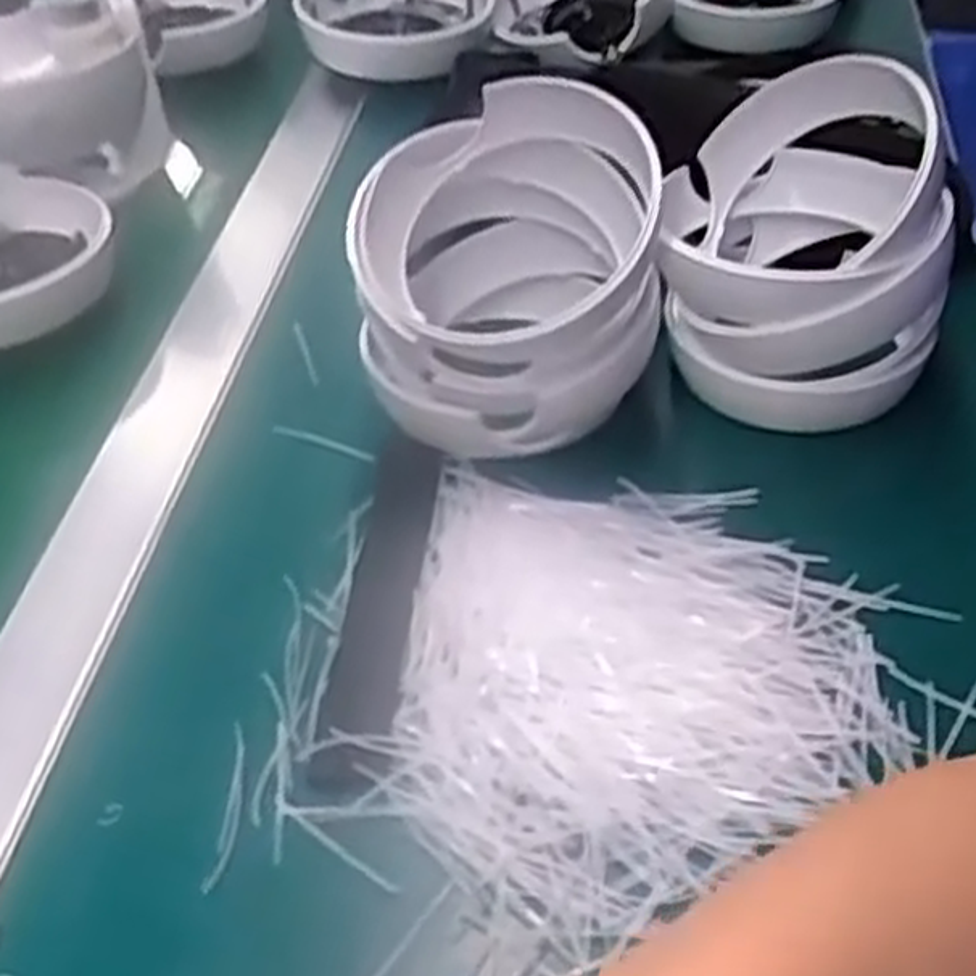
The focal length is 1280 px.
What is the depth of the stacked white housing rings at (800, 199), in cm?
54.1
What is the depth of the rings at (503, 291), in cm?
52.4
